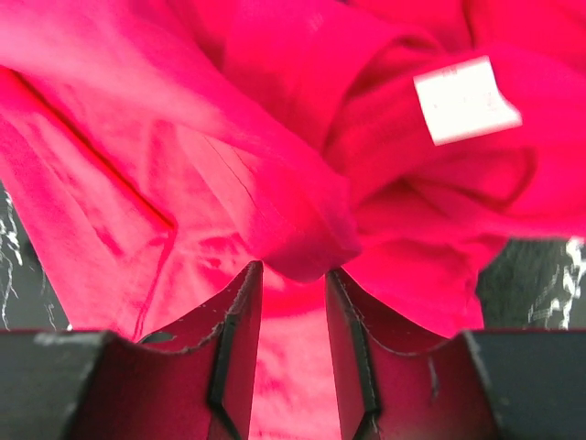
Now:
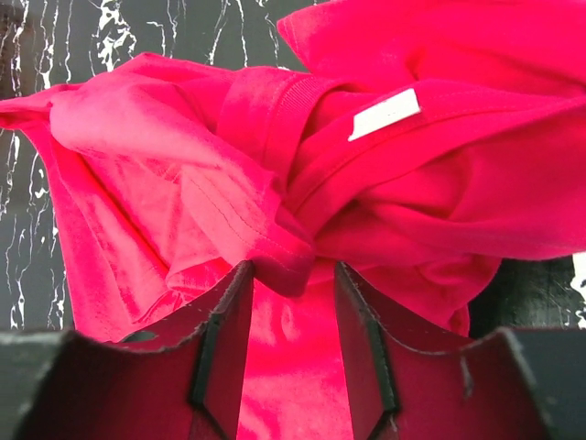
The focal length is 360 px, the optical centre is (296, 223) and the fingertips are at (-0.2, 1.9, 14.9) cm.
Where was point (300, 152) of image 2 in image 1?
[343, 115]
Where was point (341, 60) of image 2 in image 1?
out of view
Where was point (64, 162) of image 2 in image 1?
out of view
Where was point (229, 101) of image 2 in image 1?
[241, 25]
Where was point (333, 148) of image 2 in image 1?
[386, 117]
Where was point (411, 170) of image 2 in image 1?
[474, 155]
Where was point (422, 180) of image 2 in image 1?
[483, 165]
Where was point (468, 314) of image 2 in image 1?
[477, 276]
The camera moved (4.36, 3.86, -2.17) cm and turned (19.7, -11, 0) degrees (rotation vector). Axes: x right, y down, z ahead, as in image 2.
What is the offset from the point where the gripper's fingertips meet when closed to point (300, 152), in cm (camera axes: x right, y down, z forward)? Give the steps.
Same point in image 1: (343, 115)
Lens distortion: small
Without the rotation = (343, 115) rotated by (-19.7, 11, 0) degrees = (413, 240)
Disparity in x = 413 - 300 = 113 px
Pixels from centre = 413 - 296 = 117 px
Depth = (focal length * move right - pixels from centre * move ahead) / disparity = (360 * 4.36 - 117 * (-2.17)) / 113 = (1569.6 - (-253.89)) / 113 = 1823.49 / 113 = 16.1 cm
Right of the camera = (x - centre x) * depth / focal length = (300 - 296) * 16.1 / 360 = 0.2 cm
Down from the camera = (y - centre y) * depth / focal length = (152 - 223) * 16.1 / 360 = -3.2 cm
Offset = (right, down, depth) - fingertips = (0.2, -3.2, 16.1) - (-0.2, 1.9, 14.9) = (0.4, -5.1, 1.2) cm
Would the fingertips close on that exact spot? no
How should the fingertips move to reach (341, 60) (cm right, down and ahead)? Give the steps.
Same point in image 1: out of view, so can't triangulate
Estimated depth: about 18.1 cm
Right of the camera = (x - centre x) * depth / focal length = (341 - 296) * 18.1 / 360 = 2.3 cm
Down from the camera = (y - centre y) * depth / focal length = (60 - 223) * 18.1 / 360 = -8.2 cm
Offset = (right, down, depth) - fingertips = (2.3, -8.2, 18.1) - (-0.2, 1.9, 14.9) = (2.5, -10.1, 3.2) cm
Would the fingertips close on that exact spot? no
